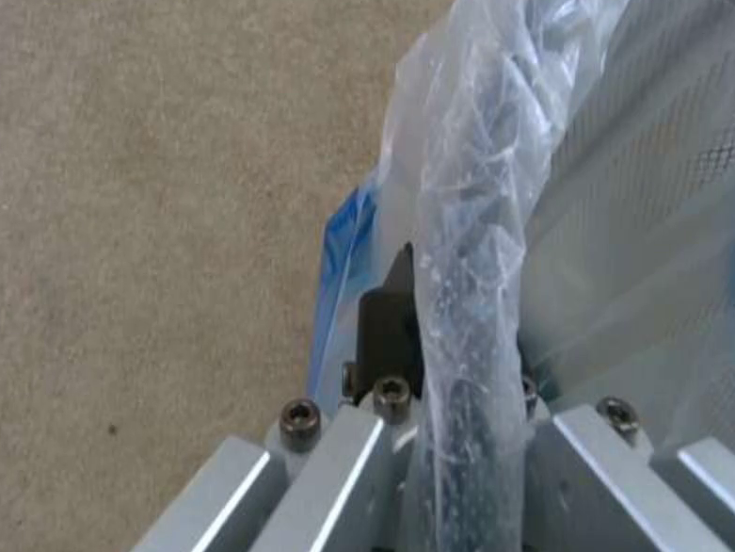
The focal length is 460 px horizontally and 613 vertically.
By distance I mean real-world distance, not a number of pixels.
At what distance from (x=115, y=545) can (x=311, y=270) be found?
21.0 cm

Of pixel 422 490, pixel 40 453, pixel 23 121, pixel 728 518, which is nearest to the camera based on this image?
pixel 728 518

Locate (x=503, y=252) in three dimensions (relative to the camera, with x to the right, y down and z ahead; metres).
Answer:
(0.029, -0.004, 0.096)

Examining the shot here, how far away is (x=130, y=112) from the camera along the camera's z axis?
0.393 metres

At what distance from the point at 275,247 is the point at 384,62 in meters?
0.196

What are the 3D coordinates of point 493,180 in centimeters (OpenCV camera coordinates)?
(2.8, -1.5, 9.8)

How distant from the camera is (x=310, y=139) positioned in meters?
0.436

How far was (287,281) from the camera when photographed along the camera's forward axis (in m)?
0.397

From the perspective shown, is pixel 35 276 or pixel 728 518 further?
pixel 35 276

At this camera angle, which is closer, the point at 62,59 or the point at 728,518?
the point at 728,518

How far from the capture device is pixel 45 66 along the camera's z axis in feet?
1.253

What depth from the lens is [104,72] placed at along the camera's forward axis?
0.395 meters

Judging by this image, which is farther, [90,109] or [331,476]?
[90,109]

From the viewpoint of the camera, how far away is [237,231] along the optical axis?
395 millimetres

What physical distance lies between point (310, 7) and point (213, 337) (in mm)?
272

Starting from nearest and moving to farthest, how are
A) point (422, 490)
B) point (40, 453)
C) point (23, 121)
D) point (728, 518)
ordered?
point (728, 518)
point (422, 490)
point (40, 453)
point (23, 121)

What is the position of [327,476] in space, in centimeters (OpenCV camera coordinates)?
(-0.7, 2.6, 7.8)

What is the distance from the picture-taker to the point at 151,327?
0.358 m

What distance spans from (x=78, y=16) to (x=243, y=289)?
22.8cm

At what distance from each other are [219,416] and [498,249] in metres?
0.309

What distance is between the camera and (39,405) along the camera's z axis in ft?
1.066

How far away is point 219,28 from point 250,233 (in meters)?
0.157

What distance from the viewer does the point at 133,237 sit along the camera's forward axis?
0.369 metres
